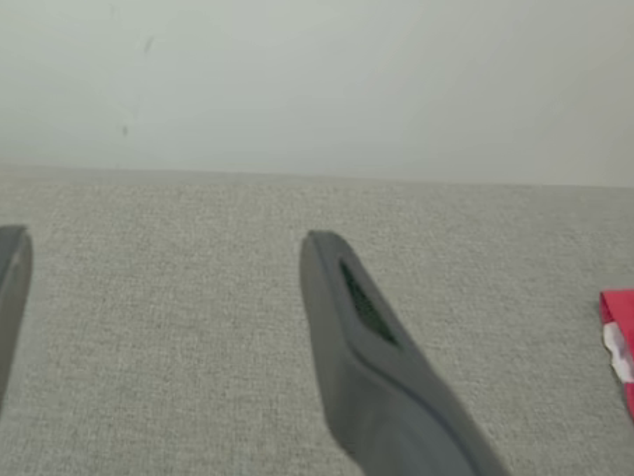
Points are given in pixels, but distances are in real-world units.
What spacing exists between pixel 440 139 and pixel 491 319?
40.2 centimetres

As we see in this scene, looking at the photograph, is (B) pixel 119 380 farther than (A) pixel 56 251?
No

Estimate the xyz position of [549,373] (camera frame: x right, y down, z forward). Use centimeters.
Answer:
(9.1, 5.4, 30.1)

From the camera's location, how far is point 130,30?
0.611 m

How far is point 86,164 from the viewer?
0.686 m

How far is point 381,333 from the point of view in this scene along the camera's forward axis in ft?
0.302

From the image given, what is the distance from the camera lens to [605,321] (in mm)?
332

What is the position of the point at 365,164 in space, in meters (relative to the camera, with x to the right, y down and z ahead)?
(0.045, -0.075, 0.711)

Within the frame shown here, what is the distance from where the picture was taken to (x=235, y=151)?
692 mm

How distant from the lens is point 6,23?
0.595 m

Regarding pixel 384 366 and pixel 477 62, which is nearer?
pixel 384 366

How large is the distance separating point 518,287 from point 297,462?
0.156 meters

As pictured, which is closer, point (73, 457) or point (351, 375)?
point (351, 375)

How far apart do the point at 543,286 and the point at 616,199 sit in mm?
132

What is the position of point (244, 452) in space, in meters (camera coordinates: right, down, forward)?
(-0.027, 0.076, 0.244)

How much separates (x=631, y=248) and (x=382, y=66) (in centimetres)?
32.4

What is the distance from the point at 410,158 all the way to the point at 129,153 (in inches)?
11.24

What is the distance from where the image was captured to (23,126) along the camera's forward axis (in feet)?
2.149

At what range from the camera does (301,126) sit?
0.681 metres

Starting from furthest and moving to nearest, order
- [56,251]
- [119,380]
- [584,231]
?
[584,231] > [56,251] > [119,380]

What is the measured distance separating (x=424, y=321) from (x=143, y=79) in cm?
43.2

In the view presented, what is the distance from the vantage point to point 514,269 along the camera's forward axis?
36.3 cm

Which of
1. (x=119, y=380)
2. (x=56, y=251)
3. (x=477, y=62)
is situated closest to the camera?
(x=119, y=380)
